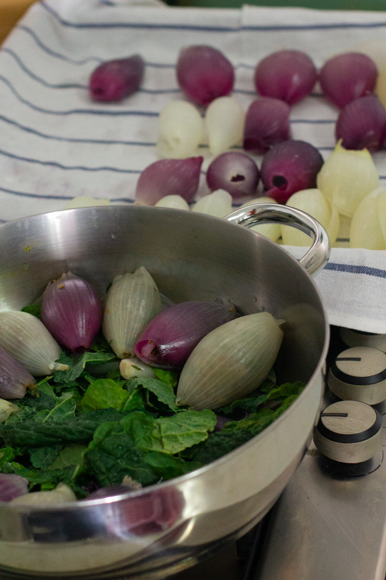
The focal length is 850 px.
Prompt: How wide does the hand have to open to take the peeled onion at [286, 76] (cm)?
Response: About 5 centimetres.

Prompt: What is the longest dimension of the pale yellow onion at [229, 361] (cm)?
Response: It measures roughly 7 centimetres.

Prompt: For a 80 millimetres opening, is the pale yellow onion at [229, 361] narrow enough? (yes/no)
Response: Yes

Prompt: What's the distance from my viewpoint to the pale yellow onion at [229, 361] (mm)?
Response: The camera is 444 millimetres from the pale yellow onion at [229, 361].

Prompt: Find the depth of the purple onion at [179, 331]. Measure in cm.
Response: Estimated at 46 centimetres.

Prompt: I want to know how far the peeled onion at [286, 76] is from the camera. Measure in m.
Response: Maybe 0.77 metres.

